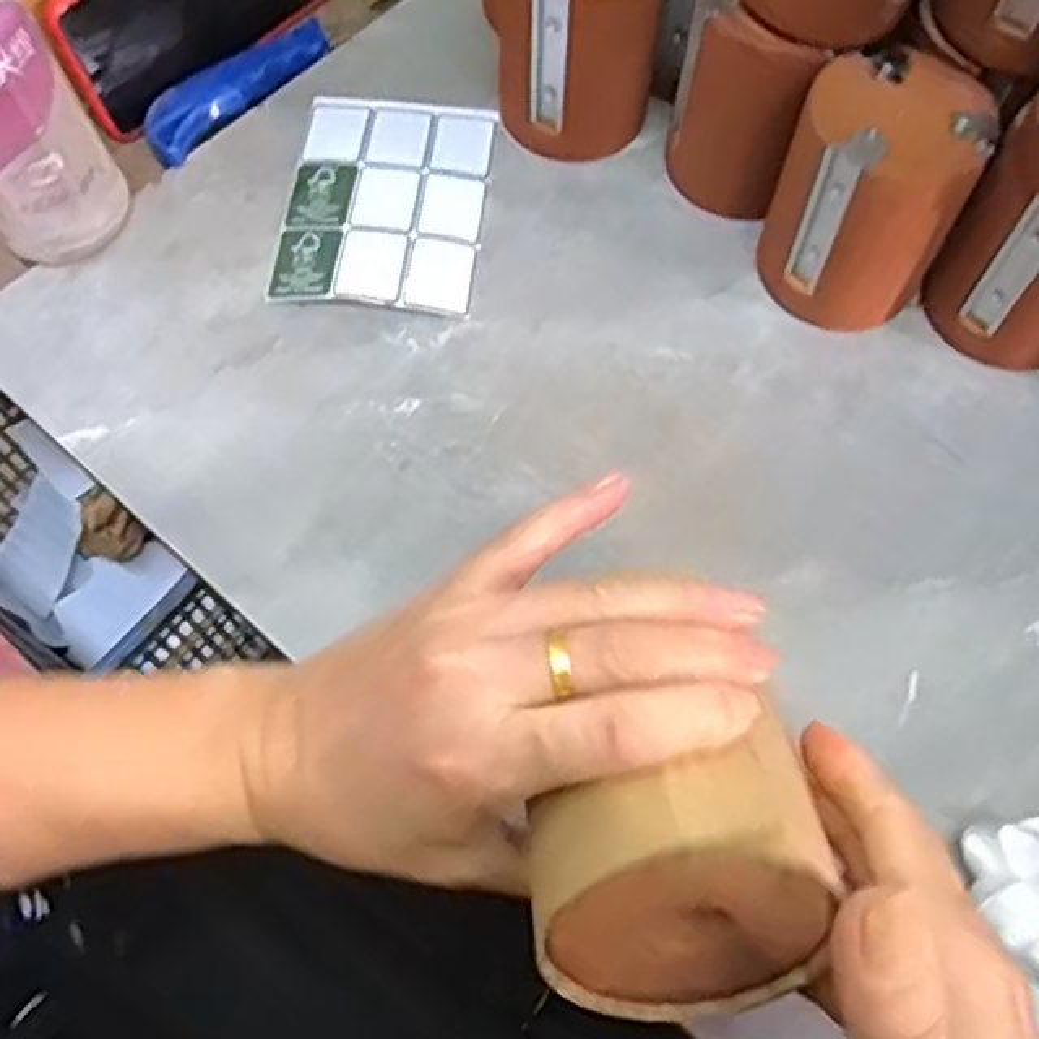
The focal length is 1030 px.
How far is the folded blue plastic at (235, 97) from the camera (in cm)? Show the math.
Edges: (148, 145), (316, 18)
True size ≈ 11.5 cm
Apparent size = √((316 − 148)² + (145 − 18)²) = 211 px
Distance = focal length × true size ÷ apparent size = 1030 × 11.5 ÷ 211 = 56.1 cm
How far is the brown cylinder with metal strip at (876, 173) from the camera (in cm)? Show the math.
Edges: (933, 55), (800, 320)
True size ≈ 13.6 cm
Apparent size = √((933 − 800)² + (320 − 55)²) = 297 px
Distance = focal length × true size ÷ apparent size = 1030 × 13.6 ÷ 297 = 47.2 cm
